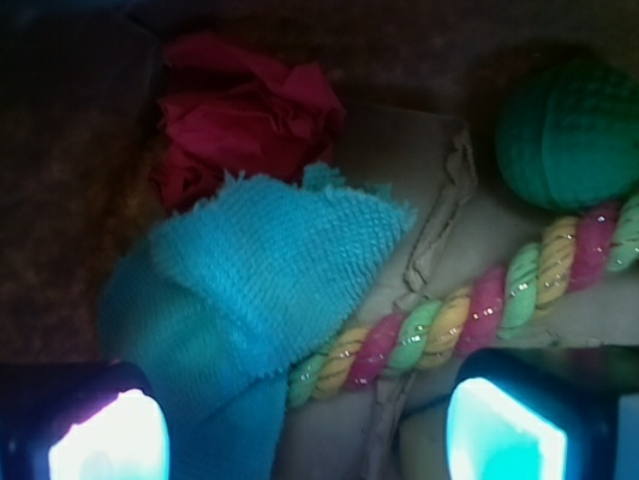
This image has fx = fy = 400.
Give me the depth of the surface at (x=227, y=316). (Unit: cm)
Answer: 9.0 cm or so.
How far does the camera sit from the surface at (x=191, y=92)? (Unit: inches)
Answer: Roughly 3.8 in.
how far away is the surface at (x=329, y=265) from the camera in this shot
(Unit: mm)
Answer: Depth: 100 mm.
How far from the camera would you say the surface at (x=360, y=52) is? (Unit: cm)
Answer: The camera is 12.0 cm from the surface at (x=360, y=52).
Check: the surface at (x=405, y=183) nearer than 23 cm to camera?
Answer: yes
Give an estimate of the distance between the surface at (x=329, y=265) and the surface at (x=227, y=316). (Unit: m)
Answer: It's about 0.028 m.
